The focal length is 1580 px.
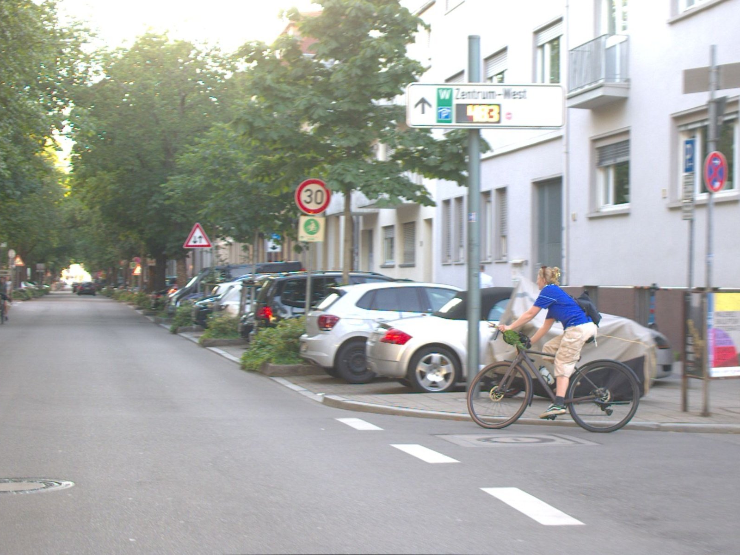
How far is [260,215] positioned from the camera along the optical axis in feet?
120

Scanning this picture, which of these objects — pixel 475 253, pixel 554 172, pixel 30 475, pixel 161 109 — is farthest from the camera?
pixel 161 109

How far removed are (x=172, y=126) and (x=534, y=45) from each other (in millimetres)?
24739

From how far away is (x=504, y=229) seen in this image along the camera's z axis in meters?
38.7

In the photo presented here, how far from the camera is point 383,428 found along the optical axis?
15.7m

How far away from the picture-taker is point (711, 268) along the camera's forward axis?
2506 cm

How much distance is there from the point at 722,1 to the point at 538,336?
41.8 feet

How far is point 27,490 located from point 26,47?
25.8 m

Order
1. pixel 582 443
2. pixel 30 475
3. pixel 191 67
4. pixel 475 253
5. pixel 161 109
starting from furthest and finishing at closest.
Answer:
pixel 191 67, pixel 161 109, pixel 475 253, pixel 582 443, pixel 30 475

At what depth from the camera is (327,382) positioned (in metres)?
23.8

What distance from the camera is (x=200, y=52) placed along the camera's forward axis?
7040cm

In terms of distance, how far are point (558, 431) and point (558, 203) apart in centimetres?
1875

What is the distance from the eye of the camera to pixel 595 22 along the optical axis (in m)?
31.0

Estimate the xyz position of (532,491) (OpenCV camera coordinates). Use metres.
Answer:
(1.12, 1.46, 10.92)

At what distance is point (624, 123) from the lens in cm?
2930

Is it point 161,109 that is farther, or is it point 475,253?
point 161,109

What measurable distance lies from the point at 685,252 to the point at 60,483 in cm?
1684

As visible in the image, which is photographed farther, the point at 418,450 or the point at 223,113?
the point at 223,113

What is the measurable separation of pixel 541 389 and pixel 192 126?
43.8 m

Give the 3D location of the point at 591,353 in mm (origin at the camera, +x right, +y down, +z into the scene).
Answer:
(2154, 732, 15453)

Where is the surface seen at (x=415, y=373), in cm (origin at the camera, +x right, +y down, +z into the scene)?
(57, 119, 1993)

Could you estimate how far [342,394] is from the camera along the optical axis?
21184mm

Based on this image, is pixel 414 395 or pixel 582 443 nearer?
pixel 582 443
